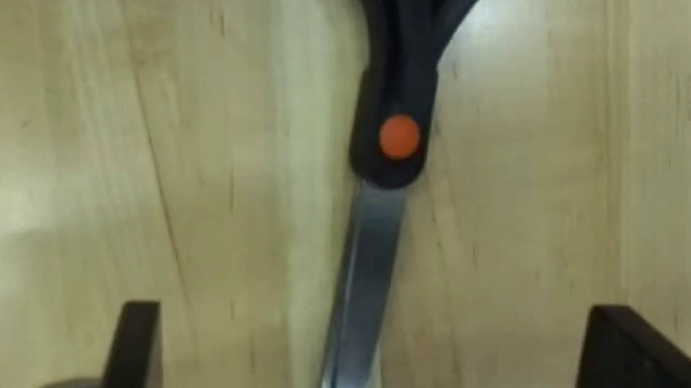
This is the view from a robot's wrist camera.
<question>how far apart point (488,222) and the black scissors near (389,164)
[cm] A rough figure will do.</question>
<answer>Around 4 cm</answer>
<question>How far is point (106,167) located from point (586,342)? [cm] A rough figure will do.</question>
<answer>Around 12 cm</answer>
<question>Tell me how far into the scene the black scissors near (389,164) sits, measured from the camera. [cm] A rough figure will do.</question>
<answer>Around 21 cm</answer>
<question>How far off is point (5,249) from whoever took this picture? [cm] A rough figure will do.</question>
<answer>Around 19 cm</answer>
<question>What's the camera depth reading for point (106,167)? [cm] A rough figure will do.</question>
<answer>Around 20 cm</answer>
